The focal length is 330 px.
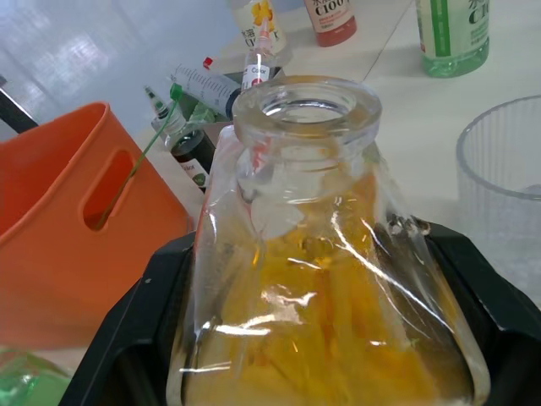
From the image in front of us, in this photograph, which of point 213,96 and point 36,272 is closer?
point 36,272

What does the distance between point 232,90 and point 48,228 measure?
27.8cm

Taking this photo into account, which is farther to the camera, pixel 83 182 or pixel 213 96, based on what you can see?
pixel 213 96

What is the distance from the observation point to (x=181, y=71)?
0.44 m

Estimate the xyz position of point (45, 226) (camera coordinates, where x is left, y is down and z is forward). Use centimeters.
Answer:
(14.3, 1.5, 20.9)

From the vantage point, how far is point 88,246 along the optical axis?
229 millimetres

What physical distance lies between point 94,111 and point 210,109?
0.566 feet

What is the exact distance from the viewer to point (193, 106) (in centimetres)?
45.6

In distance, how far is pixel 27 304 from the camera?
0.22 m

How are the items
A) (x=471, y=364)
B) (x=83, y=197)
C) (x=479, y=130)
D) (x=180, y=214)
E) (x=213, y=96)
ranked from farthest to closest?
1. (x=213, y=96)
2. (x=180, y=214)
3. (x=83, y=197)
4. (x=479, y=130)
5. (x=471, y=364)

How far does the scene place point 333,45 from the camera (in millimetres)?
503

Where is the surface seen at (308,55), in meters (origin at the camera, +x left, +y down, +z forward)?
(-0.060, -0.230, 0.517)

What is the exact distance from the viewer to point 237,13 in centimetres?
48.1

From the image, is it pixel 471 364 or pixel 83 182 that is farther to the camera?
pixel 83 182

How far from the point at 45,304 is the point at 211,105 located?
29.4 cm

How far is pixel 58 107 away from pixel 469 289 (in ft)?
2.46

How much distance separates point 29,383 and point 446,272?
0.24 m

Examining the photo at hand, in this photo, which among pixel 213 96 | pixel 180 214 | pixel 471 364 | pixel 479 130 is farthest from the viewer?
pixel 213 96

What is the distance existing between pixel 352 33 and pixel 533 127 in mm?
391

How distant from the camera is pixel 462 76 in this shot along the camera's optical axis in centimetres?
33.5

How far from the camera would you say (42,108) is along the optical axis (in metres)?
0.61

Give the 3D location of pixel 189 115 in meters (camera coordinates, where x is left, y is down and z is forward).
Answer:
(0.112, -0.122, 0.462)

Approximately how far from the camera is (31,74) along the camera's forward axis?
59.5cm
